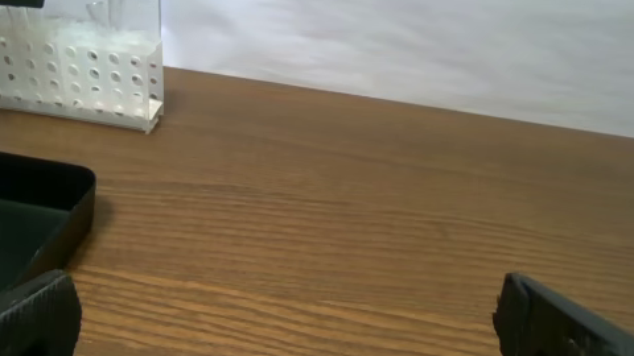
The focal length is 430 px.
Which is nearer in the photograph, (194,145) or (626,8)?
(194,145)

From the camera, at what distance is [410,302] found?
0.329 m

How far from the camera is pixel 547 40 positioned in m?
0.583

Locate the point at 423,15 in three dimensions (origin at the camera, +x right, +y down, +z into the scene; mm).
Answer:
(137, -212, 565)

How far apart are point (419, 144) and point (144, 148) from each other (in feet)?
1.048

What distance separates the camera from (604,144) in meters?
0.632

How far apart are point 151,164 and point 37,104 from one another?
155 mm

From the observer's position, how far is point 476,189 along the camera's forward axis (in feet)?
1.560

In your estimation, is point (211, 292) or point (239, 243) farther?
point (239, 243)

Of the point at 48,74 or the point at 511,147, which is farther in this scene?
the point at 511,147

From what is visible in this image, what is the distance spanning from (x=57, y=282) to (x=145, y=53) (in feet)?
1.252

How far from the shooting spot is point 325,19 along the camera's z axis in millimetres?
571

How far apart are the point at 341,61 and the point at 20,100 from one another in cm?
39.6

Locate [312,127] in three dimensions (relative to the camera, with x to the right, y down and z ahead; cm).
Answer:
(-0.7, -6.2, 52.7)

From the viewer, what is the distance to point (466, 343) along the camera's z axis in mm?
307

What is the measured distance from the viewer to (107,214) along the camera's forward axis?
13.54 inches

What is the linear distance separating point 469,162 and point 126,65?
1.301ft

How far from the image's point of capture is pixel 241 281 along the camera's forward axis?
1.030ft

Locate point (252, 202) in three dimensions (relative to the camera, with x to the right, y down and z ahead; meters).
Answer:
(-0.059, 0.022, 0.391)

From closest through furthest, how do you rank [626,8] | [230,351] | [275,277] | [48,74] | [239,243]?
[230,351] → [275,277] → [239,243] → [48,74] → [626,8]

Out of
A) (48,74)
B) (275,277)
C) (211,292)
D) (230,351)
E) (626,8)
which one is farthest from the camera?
(626,8)

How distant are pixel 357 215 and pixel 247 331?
160 mm

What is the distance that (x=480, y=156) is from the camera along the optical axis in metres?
0.539
